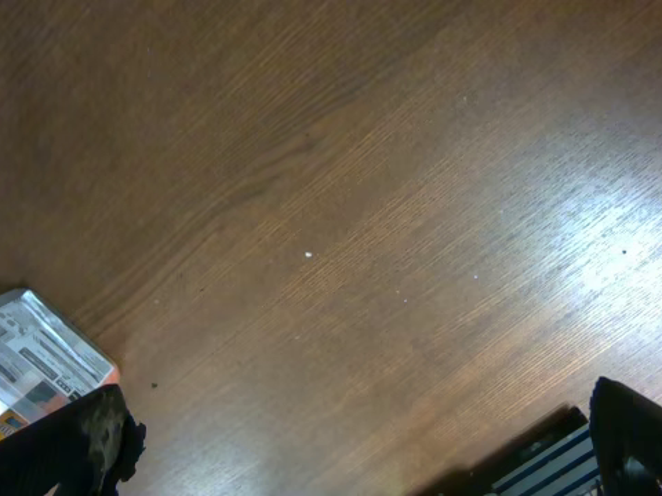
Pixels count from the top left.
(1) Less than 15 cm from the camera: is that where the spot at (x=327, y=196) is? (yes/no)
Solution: No
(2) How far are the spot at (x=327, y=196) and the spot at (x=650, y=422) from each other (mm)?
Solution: 282 mm
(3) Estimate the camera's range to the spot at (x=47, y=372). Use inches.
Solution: 12.7 in
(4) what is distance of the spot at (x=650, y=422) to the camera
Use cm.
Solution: 7.2 cm
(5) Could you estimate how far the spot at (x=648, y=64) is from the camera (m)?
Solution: 0.307 m
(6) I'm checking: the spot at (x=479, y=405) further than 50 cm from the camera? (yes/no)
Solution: No
